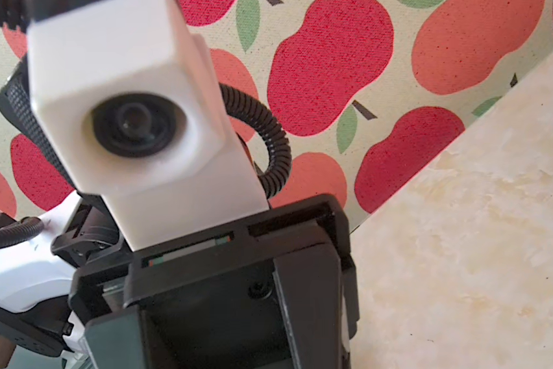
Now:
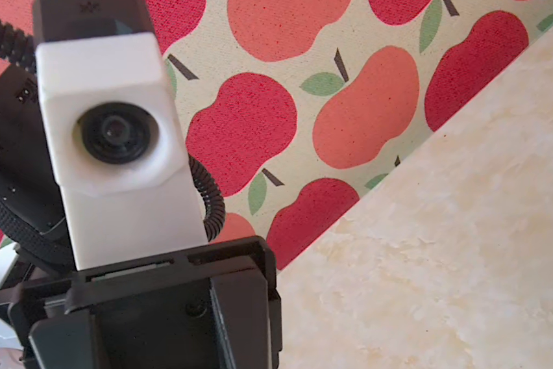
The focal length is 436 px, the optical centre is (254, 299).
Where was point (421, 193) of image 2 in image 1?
[546, 115]
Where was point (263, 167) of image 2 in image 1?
[354, 99]
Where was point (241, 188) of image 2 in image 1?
[328, 124]
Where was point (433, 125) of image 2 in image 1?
out of view
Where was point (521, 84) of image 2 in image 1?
out of view
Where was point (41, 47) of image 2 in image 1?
moved
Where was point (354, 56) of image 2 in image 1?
out of view
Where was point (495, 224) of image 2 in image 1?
out of view
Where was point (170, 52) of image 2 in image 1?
out of view
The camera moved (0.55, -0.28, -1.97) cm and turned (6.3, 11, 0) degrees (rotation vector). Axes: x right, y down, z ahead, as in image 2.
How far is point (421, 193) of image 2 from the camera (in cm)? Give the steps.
Same point in image 1: (546, 115)
Lens distortion: small, but non-square pixels can throw off triangulation
Estimated depth: about 61.3 cm
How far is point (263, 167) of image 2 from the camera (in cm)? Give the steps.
Same point in image 1: (354, 99)
Lens distortion: small, but non-square pixels can throw off triangulation
Estimated depth: about 68.7 cm
